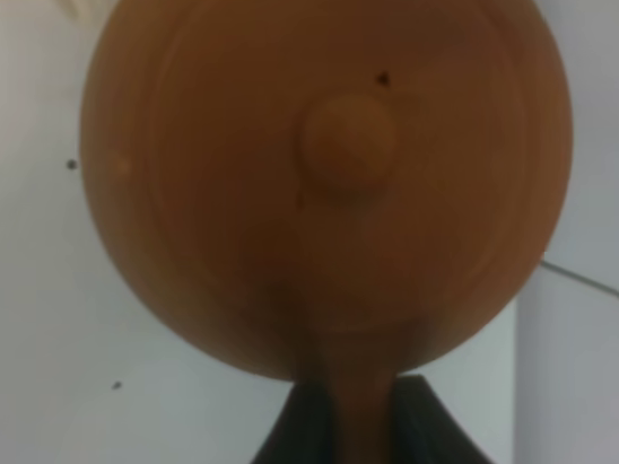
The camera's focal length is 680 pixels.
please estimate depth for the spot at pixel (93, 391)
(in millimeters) 237 millimeters
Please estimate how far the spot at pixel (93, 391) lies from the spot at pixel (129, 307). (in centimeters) 3 centimeters
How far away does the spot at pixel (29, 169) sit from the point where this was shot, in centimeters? 20 centimeters
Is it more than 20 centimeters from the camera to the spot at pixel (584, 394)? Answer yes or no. yes
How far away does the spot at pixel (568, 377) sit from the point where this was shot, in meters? 0.38 meters
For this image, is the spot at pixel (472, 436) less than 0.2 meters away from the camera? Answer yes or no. no
